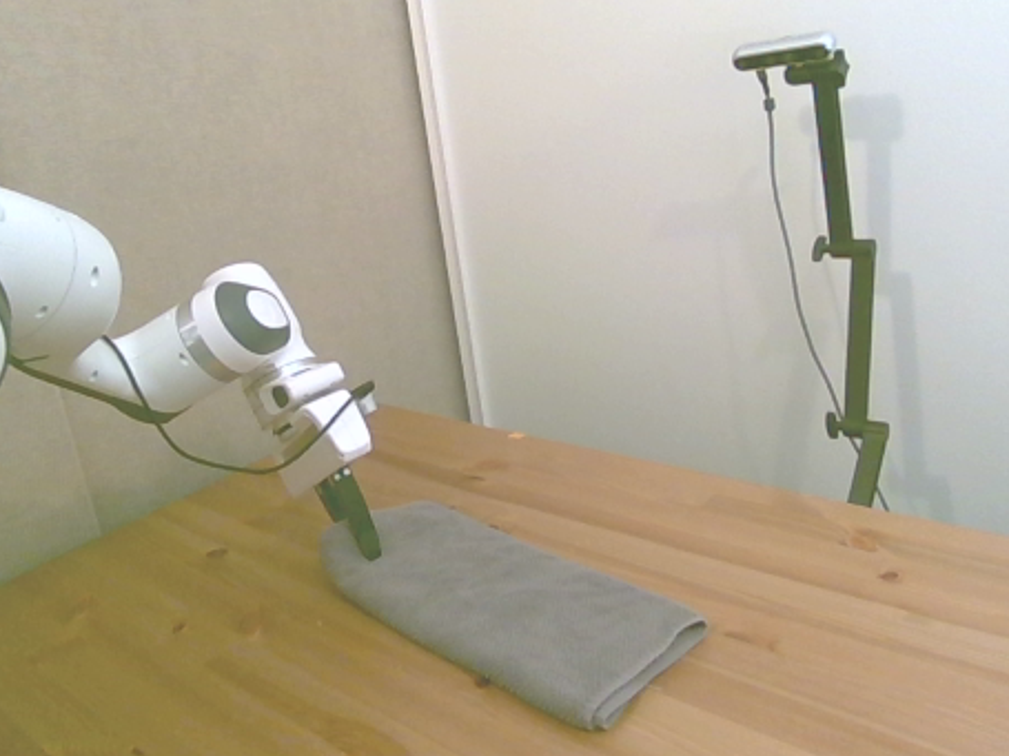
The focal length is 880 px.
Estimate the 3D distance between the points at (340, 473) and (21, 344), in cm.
36.1
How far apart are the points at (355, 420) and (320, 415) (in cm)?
3.6
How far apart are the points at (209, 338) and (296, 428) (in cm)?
15.1
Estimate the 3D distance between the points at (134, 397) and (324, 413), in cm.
18.3
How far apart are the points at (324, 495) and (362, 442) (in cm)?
12.0
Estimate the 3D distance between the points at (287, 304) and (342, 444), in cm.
19.0
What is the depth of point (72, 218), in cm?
66.0
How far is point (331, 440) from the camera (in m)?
0.875
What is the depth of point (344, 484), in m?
0.928
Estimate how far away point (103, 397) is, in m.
0.836
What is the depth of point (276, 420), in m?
0.938
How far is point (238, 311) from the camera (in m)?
0.854
